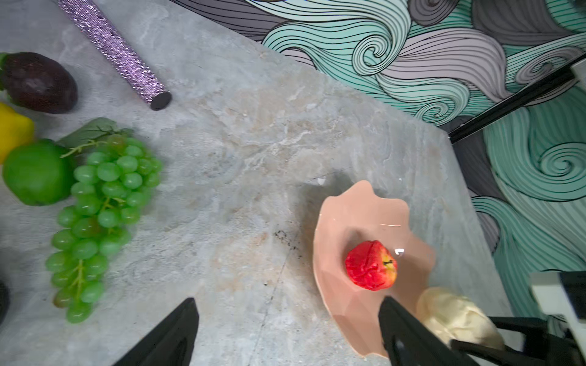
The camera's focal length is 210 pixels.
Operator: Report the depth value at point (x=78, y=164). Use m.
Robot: 0.229 m.
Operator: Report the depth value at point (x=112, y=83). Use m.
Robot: 0.307 m.
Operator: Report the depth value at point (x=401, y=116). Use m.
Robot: 0.648 m.
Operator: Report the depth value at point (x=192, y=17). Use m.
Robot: 0.424 m.
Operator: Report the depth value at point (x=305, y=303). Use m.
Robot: 0.309 m.
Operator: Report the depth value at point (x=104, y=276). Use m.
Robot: 0.227 m.
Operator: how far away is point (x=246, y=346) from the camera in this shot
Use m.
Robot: 0.259 m.
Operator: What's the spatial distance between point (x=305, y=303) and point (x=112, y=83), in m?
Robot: 0.423 m.
